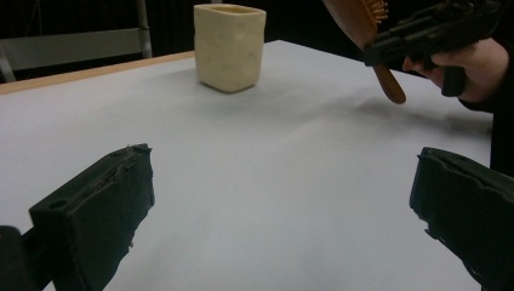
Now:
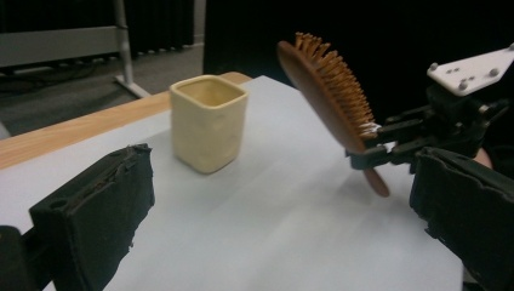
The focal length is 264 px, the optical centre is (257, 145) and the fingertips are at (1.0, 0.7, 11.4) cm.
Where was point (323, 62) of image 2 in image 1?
out of view
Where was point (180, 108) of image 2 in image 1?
[203, 22]
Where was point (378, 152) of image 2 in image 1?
[391, 43]
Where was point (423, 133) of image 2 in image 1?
[435, 23]
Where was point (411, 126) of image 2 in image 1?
[423, 21]
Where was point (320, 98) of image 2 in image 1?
out of view
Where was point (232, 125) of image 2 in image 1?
[252, 39]
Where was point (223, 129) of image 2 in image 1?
[244, 40]
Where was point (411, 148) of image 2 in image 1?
[423, 34]
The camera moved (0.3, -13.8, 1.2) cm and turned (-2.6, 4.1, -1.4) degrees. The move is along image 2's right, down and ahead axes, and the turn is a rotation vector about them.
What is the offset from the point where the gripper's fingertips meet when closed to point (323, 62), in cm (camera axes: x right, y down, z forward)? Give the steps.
In image 1: out of view, so can't triangulate
Depth ≈ 24.8 cm
Right of the camera = (x - centre x) * depth / focal length = (323 - 257) * 24.8 / 264 = 6.2 cm
Down from the camera = (y - centre y) * depth / focal length = (62 - 145) * 24.8 / 264 = -7.8 cm
Offset = (right, down, depth) - fingertips = (6.2, -7.8, 24.8) - (1.0, 0.7, 11.4) = (5.2, -8.5, 13.4) cm
Is that point where the fingertips would close? no
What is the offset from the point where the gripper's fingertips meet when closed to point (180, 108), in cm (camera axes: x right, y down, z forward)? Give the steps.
In image 1: (203, 22)
Lens distortion: small
Without the rotation = (203, 22) rotated by (2.6, -4.1, 1.4) degrees = (185, 3)
Parallax in y = 3 - 108 = -105 px
Pixels from centre = 3 - 145 = -142 px
Depth = (focal length * move down - pixels from centre * move ahead) / parallax = (264 * (-13.8) - (-142) * 1.2) / (-105) = (-3643.2 - (-170.4)) / (-105) = -3472.8 / (-105) = 33.1 cm
Right of the camera = (x - centre x) * depth / focal length = (180 - 257) * 33.1 / 264 = -9.7 cm
Down from the camera = (y - centre y) * depth / focal length = (108 - 145) * 33.1 / 264 = -4.6 cm
Offset = (right, down, depth) - fingertips = (-9.7, -4.6, 33.1) - (1.0, 0.7, 11.4) = (-10.7, -5.3, 21.7) cm
Is that point where the fingertips would close? no
